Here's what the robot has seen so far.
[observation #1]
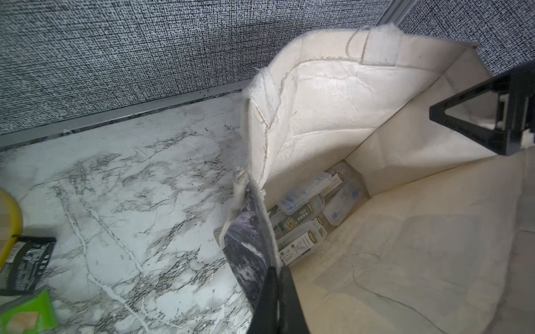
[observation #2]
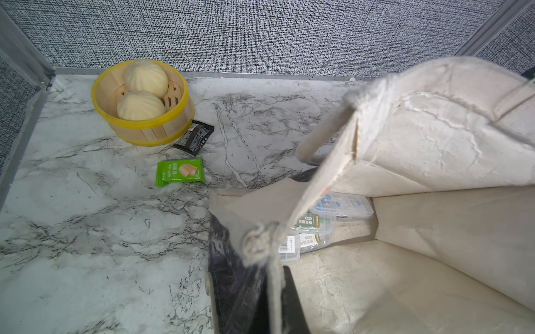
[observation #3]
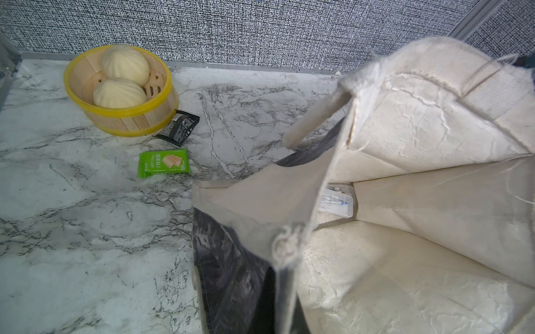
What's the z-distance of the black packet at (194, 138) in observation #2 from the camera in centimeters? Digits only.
37.5

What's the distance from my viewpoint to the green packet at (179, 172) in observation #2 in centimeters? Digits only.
34.6

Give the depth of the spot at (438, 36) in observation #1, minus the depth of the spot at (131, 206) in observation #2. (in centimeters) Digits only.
15.1

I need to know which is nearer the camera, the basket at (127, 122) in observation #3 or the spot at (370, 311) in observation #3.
spot at (370, 311) in observation #3

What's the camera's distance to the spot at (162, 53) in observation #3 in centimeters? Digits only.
46.0

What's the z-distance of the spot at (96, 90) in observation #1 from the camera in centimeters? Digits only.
34.1

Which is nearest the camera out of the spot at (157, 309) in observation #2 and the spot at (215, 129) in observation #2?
spot at (157, 309) in observation #2

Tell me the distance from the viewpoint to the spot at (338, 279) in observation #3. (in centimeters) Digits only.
28.2

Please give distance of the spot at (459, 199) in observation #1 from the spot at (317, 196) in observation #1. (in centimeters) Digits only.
19.7

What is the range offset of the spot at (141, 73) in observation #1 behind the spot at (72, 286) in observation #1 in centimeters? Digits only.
7.0

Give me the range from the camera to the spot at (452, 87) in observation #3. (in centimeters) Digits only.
11.8

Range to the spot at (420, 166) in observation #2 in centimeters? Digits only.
16.7

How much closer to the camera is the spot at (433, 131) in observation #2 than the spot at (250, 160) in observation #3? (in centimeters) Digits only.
26.8

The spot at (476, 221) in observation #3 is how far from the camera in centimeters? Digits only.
19.1

